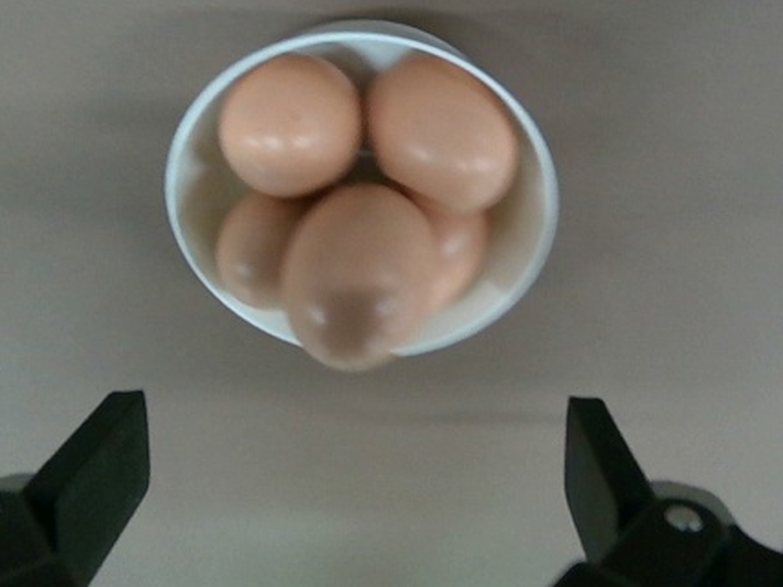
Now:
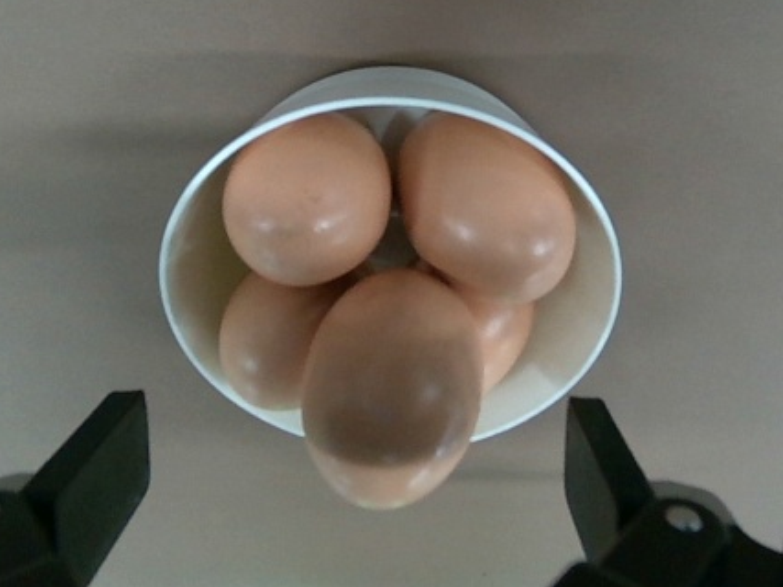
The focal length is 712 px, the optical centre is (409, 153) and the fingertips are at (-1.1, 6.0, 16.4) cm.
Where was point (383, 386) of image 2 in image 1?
[348, 270]
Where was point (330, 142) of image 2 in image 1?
[311, 74]
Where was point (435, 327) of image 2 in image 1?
[393, 226]
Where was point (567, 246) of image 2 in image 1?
[508, 166]
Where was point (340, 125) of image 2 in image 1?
[320, 64]
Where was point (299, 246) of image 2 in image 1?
[283, 159]
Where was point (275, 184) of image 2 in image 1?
[265, 105]
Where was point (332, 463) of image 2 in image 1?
[307, 336]
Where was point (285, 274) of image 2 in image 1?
[271, 185]
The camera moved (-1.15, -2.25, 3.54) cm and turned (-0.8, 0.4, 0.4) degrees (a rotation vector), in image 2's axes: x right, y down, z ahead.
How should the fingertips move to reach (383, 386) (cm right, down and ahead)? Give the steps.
Match in image 1: (348, 270)
Lens distortion: small
Without the rotation = (348, 270) rotated by (0.8, -0.4, -0.4) degrees = (344, 260)
Shift in y = 260 - 386 = -126 px
Pixels from centre = 260 - 153 = 107 px
Depth = (focal length * move down - pixels from centre * move ahead) / shift = (712 * (-2.25) - 107 * 3.54) / (-126) = (-1602 - 378.78) / (-126) = -1980.78 / (-126) = 15.7 cm
Right of the camera = (x - centre x) * depth / focal length = (383 - 409) * 15.7 / 712 = -0.6 cm
Down from the camera = (y - centre y) * depth / focal length = (386 - 153) * 15.7 / 712 = 5.1 cm
From the fingertips = (right, down, depth) - fingertips = (-0.6, 5.1, 15.7) - (-1.1, 6.0, 16.4) = (0.5, -0.9, -0.7) cm
Between the fingers? yes
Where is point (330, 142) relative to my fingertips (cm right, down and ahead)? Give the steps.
Match in image 1: (311, 74)
Lens distortion: small
Without the rotation = (311, 74) rotated by (0.8, -0.4, -0.4) degrees = (305, 65)
Shift in y = 65 - 142 = -77 px
Pixels from centre = 65 - 153 = -88 px
Depth = (focal length * move down - pixels from centre * move ahead) / shift = (712 * (-2.25) - (-88) * 3.54) / (-77) = (-1602 - (-311.52)) / (-77) = -1290.48 / (-77) = 16.8 cm
Right of the camera = (x - centre x) * depth / focal length = (330 - 409) * 16.8 / 712 = -1.9 cm
Down from the camera = (y - centre y) * depth / focal length = (142 - 153) * 16.8 / 712 = -0.3 cm
From the fingertips = (right, down, depth) - fingertips = (-1.9, -0.3, 16.8) - (-1.1, 6.0, 16.4) = (-0.8, -6.3, 0.4) cm
Between the fingers? no
